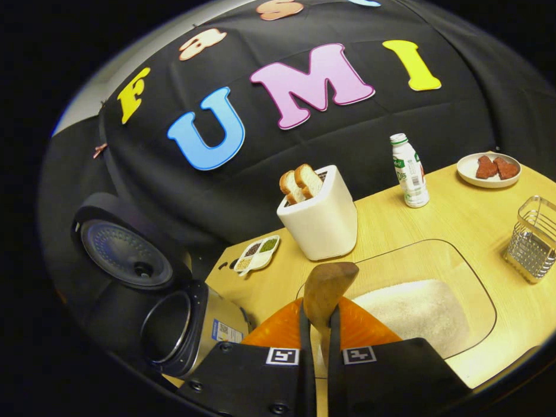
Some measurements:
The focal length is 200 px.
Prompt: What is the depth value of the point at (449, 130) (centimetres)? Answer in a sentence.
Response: The point at (449, 130) sits 46.1 centimetres from the camera.

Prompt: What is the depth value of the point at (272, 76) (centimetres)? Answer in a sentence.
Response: The point at (272, 76) sits 53.5 centimetres from the camera.

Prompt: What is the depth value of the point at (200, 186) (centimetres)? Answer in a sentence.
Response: The point at (200, 186) sits 74.2 centimetres from the camera.

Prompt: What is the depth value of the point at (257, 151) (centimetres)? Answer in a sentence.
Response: The point at (257, 151) sits 66.6 centimetres from the camera.

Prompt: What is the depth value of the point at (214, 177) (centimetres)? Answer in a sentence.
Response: The point at (214, 177) sits 72.5 centimetres from the camera.

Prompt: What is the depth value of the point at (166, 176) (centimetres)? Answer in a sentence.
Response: The point at (166, 176) sits 71.9 centimetres from the camera.

